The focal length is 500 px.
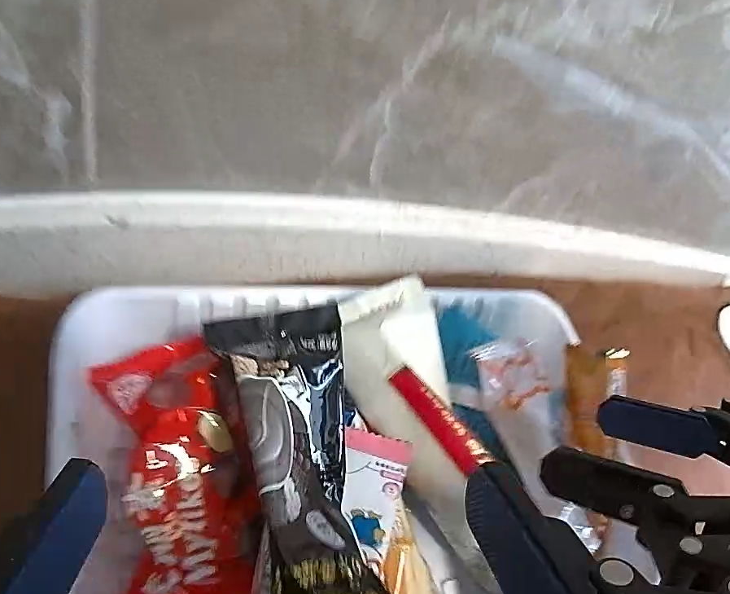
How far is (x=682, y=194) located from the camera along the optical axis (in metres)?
0.341

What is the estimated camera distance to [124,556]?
166mm

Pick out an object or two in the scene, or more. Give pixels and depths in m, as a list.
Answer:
- counter (138, 241): 0.221 m
- black packet (309, 494): 0.173 m
- red packet (183, 494): 0.164 m

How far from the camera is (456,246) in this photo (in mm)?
295

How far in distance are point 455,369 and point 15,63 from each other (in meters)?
0.246

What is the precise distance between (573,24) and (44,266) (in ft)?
0.928

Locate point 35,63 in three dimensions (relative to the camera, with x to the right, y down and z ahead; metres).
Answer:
(-0.120, -0.093, 0.148)

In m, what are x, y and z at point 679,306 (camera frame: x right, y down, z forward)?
(0.311, 0.003, 0.429)

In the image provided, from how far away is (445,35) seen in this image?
197mm

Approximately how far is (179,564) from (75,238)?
0.499 ft

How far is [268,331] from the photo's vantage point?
0.204m

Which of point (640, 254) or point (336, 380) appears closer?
point (336, 380)

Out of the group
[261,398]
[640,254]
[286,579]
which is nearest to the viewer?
[286,579]

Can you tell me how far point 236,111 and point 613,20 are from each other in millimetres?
192

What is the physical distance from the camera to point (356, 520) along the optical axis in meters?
0.180

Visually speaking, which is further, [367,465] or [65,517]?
[367,465]

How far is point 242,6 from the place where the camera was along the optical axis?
163 mm

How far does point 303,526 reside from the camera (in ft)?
0.536
